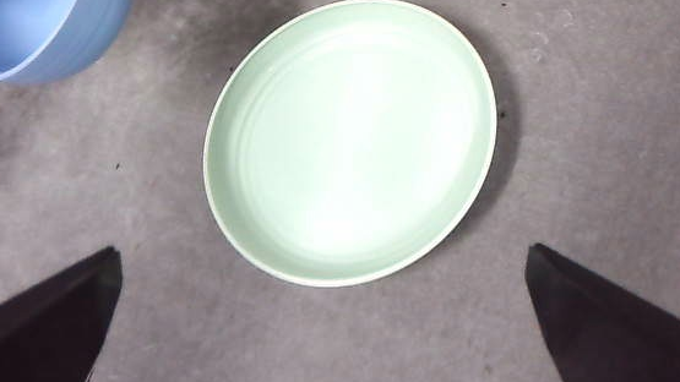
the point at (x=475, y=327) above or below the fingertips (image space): Below.
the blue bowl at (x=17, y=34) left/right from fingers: Left by 8 inches.
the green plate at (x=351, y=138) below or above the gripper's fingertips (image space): Above.
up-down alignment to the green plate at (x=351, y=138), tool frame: Down by 3 inches.
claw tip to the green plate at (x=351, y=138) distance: 10 inches.
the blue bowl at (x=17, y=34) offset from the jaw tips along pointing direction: 11 inches.
